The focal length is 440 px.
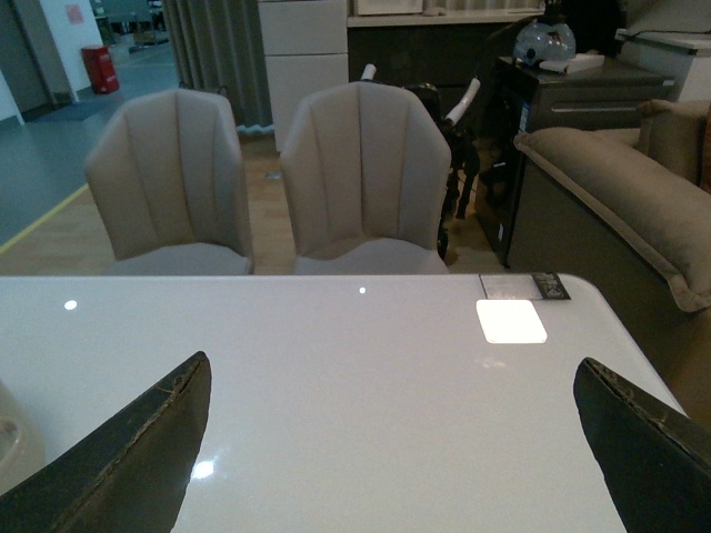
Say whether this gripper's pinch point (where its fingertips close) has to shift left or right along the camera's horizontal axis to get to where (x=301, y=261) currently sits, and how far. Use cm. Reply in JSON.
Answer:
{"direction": "left", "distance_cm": 14.9}

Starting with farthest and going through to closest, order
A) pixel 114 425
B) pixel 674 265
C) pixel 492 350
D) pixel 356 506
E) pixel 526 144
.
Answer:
pixel 526 144
pixel 674 265
pixel 492 350
pixel 356 506
pixel 114 425

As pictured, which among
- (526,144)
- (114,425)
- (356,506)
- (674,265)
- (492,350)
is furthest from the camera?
(526,144)

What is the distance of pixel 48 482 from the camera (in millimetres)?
63

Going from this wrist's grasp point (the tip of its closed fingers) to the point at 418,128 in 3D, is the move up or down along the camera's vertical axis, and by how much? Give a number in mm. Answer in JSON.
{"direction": "up", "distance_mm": 365}

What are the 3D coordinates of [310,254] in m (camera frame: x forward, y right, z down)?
(1.170, -0.120, -0.044)

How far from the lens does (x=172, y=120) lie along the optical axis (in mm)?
1099

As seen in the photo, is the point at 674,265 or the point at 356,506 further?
the point at 674,265

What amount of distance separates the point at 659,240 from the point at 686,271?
11.0cm

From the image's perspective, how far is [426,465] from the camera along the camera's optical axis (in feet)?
1.576

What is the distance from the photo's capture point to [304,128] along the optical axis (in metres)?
1.051

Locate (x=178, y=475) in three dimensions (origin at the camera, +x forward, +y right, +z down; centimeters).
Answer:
(8.5, -3.4, 3.9)

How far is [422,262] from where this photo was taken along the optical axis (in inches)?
45.33

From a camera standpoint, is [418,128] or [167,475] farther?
[418,128]

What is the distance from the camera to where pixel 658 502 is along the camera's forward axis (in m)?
0.076

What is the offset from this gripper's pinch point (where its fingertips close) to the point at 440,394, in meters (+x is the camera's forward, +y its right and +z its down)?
(0.469, 0.101, 0.136)

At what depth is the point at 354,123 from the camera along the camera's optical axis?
3.545ft

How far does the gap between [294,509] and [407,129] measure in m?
0.877

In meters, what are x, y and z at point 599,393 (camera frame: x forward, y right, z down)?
(0.091, 0.050, 0.025)

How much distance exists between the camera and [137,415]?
76mm

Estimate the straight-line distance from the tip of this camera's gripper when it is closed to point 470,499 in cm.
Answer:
41.9

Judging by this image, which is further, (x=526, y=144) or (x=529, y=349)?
(x=526, y=144)

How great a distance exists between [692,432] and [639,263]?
47.57 inches

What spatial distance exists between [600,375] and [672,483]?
23 millimetres

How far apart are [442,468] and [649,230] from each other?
2.872 feet

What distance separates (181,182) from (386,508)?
982 millimetres

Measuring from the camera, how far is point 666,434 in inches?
2.92
